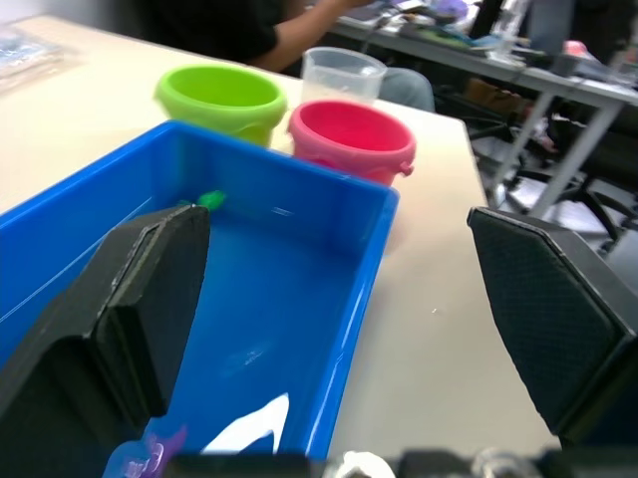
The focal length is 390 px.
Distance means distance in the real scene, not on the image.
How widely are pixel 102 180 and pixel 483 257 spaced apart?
0.242 meters

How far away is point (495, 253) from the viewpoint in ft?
0.288

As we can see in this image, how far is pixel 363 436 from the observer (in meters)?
0.216

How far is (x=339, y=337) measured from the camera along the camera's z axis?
0.613 ft

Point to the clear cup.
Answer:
[341, 75]

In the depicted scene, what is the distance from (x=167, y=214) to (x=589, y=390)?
81 millimetres

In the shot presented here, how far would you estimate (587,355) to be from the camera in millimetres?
60

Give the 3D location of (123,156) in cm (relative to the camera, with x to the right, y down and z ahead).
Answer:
(-13.3, -5.4, 26.2)

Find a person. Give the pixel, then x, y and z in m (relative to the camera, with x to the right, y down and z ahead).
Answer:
[290, 20], at (-0.070, -0.518, 0.932)

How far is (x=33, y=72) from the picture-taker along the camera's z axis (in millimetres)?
517

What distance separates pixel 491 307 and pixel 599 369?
1.27 inches

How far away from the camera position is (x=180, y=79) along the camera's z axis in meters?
0.377

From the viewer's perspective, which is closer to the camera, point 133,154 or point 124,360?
point 124,360

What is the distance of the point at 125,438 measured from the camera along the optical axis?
68mm

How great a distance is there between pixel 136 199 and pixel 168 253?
248 millimetres

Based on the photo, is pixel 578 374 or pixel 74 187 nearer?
pixel 578 374

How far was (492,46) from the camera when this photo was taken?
106.0 cm

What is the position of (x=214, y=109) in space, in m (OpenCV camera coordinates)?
(-0.086, -0.104, 0.319)

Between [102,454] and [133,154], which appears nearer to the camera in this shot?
[102,454]
